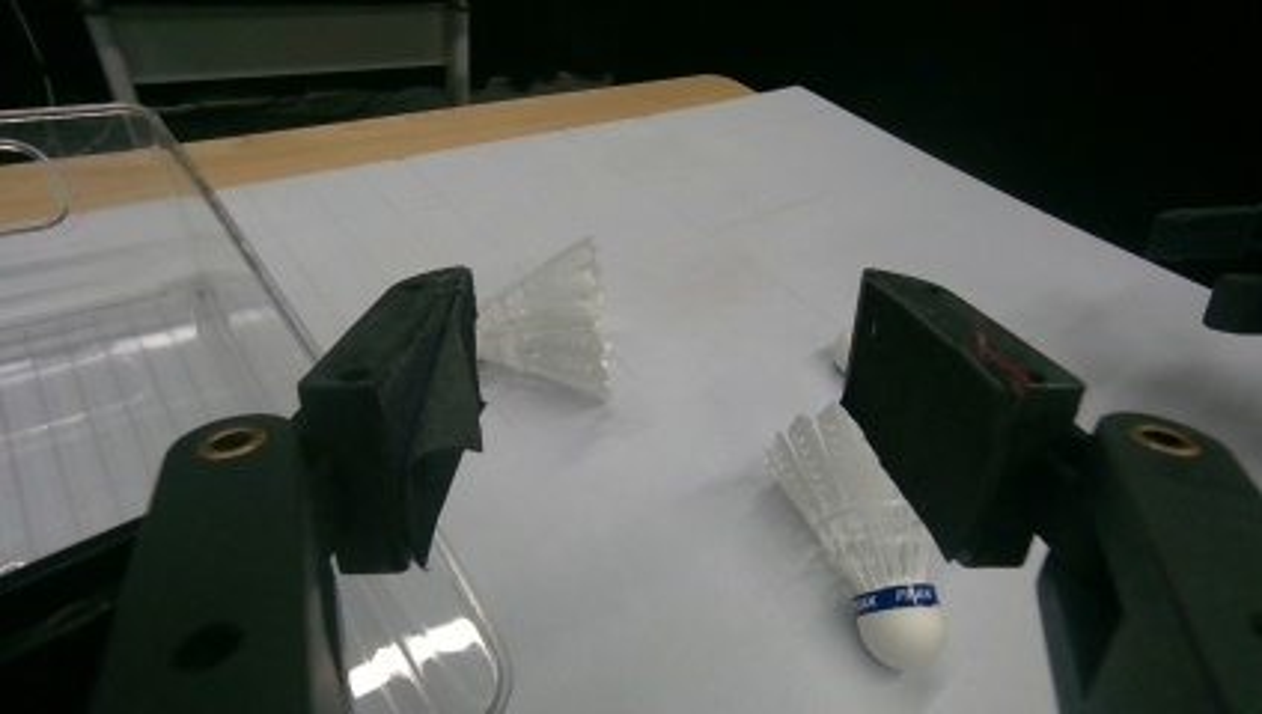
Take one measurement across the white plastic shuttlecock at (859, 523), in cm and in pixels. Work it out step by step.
Actual size ≈ 8.1 cm
Edges: (803, 419), (934, 659)
Size in the image = √((934 − 803)² + (659 − 419)²) = 273 px
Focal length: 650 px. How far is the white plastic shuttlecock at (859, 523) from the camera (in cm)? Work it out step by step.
Depth = focal length × actual size ÷ size in the image = 650 × 8.1 ÷ 273 = 19.3 cm
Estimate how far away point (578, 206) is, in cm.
39.1
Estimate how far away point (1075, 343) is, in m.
0.369
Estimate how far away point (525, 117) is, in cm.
51.3
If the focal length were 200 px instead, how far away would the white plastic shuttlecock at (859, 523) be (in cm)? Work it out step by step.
Depth = focal length × actual size ÷ size in the image = 200 × 8.1 ÷ 273 = 5.9 cm
